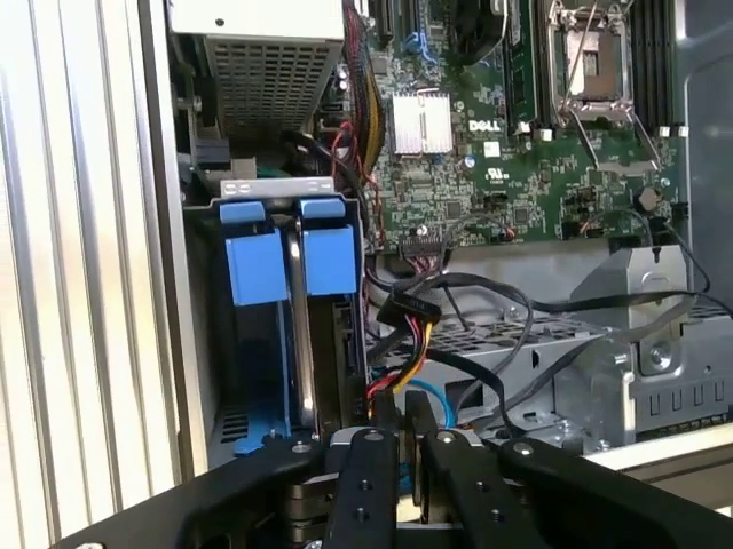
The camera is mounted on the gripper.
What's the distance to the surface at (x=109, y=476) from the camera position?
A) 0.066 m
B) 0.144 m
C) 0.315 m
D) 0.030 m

C

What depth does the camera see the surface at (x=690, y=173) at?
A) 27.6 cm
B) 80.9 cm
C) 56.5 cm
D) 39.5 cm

D

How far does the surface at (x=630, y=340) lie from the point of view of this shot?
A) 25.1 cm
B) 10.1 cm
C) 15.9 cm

A

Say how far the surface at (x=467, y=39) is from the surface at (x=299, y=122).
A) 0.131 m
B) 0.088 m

A

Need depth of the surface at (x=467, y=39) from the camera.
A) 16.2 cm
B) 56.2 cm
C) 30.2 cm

C

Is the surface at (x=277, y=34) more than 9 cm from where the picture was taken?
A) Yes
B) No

A

